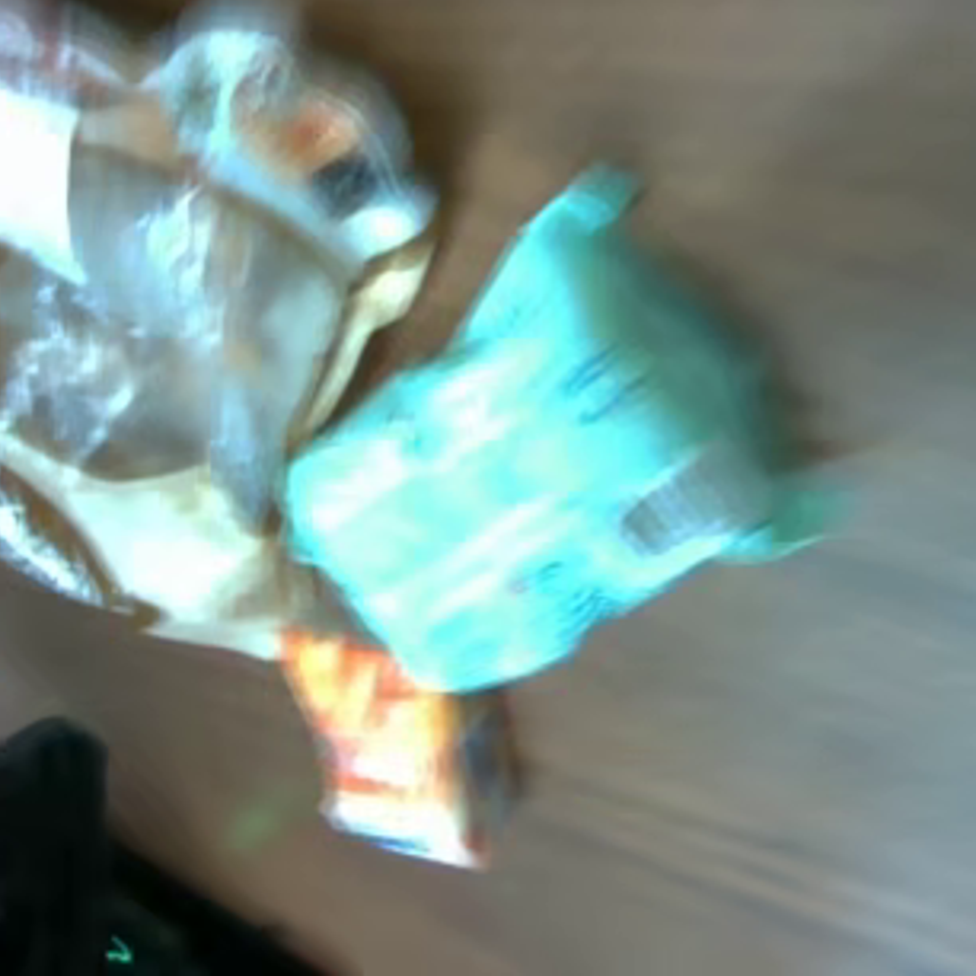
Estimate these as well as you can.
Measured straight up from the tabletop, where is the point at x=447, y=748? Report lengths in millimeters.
It's 22 mm up.
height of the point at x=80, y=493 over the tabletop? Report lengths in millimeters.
Its height is 44 mm.
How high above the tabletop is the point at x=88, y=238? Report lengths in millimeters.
It's 47 mm up.
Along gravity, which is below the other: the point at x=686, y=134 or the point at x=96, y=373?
It's the point at x=686, y=134.
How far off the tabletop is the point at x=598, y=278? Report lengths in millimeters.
Its height is 17 mm.
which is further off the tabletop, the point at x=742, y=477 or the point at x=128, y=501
The point at x=128, y=501 is higher.
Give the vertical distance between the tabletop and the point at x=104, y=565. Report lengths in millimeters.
It's 48 mm up.
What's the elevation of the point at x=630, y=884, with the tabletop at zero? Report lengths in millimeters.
It's 0 mm up.
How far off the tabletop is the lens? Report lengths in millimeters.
It's 173 mm up.
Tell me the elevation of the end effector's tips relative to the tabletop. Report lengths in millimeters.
The tips are 115 mm up.
